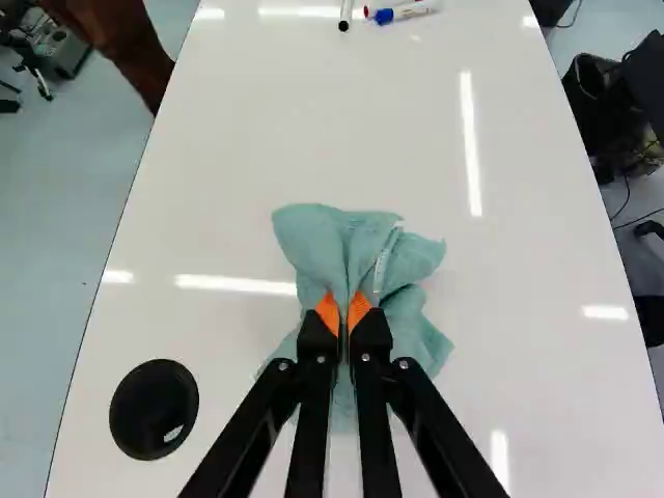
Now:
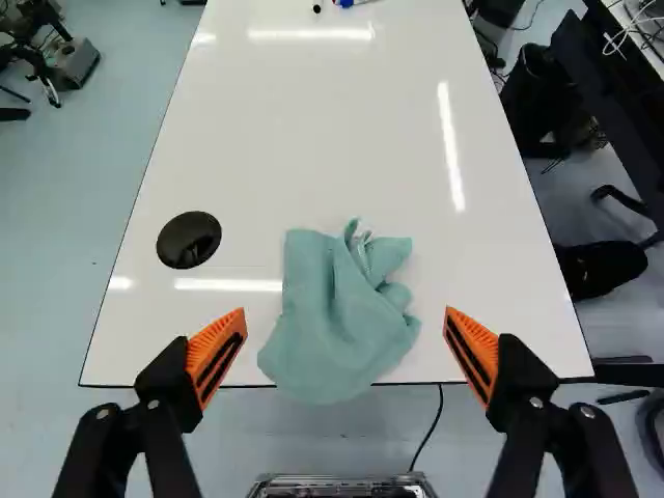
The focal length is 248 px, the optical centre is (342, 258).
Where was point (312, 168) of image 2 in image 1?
hidden
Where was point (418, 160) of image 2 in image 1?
[488, 287]
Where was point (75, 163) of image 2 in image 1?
[65, 166]
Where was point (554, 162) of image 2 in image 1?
hidden
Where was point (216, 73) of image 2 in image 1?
[204, 122]
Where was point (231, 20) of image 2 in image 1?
[228, 37]
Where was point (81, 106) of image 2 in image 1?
[73, 100]
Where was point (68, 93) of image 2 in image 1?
[60, 85]
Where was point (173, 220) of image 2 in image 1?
[134, 376]
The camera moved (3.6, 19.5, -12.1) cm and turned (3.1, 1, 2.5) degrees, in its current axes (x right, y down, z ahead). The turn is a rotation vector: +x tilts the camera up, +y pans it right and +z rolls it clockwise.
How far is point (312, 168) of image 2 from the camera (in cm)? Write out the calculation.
In image 1: hidden, so can't triangulate
Depth by eye: about 38.5 cm
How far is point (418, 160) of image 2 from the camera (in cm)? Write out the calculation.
In image 1: (488, 287)
Lens distortion: small
With the camera's turn undone = (488, 287) rotated by (-3.1, -1, -2.5) degrees = (485, 294)
Disparity in y = 294 - 160 = 134 px
Pixels from centre = 294 - 258 = 36 px
Depth = (focal length * move down - pixels from centre * move ahead) / disparity = (248 * 19.5 - 36 * (-12.1)) / 134 = (4836 - (-435.6)) / 134 = 5271.6 / 134 = 39.3 cm
